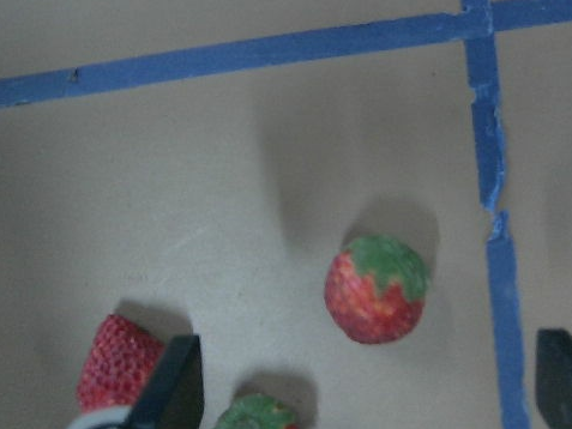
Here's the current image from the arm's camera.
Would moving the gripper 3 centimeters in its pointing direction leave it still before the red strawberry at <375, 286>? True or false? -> False.
